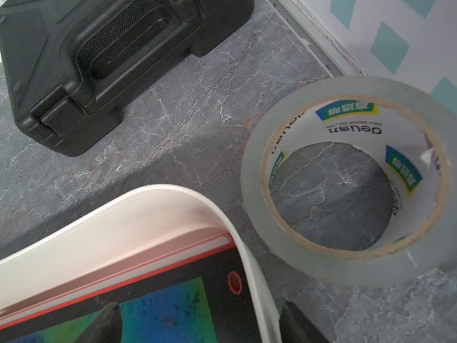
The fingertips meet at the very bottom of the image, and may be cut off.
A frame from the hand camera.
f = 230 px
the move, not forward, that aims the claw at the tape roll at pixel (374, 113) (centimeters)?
9.4 cm to the right and 6.7 cm up

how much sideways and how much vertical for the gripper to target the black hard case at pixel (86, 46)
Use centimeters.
10.4 cm to the left and 10.4 cm up

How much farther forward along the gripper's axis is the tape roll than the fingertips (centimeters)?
7.0 cm

